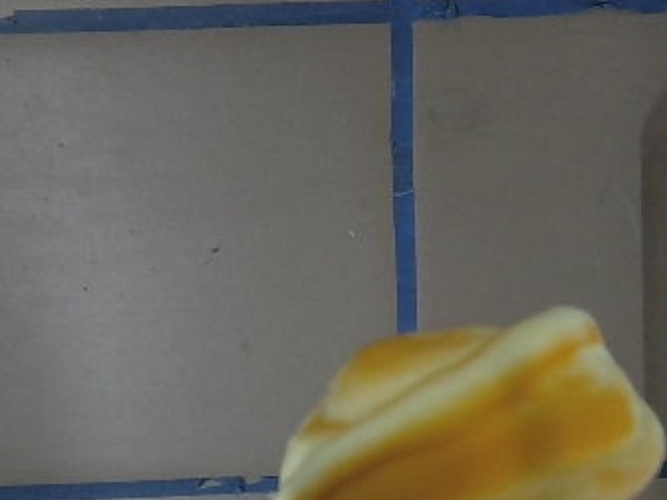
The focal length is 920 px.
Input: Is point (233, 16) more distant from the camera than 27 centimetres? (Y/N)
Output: Y
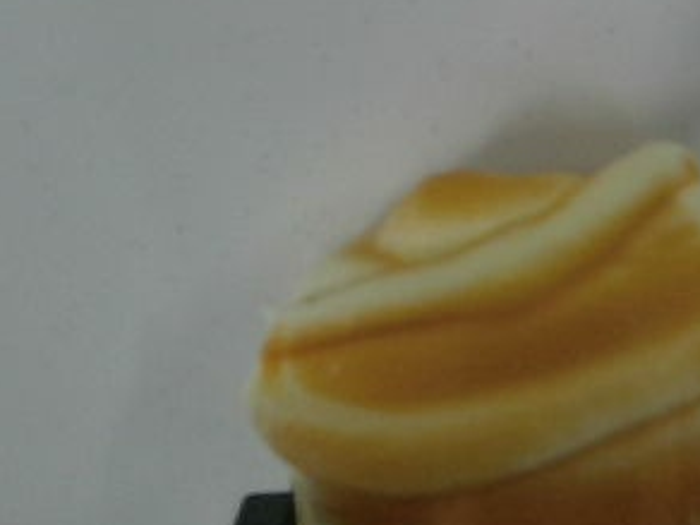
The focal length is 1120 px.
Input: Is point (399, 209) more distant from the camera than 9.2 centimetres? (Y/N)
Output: Y
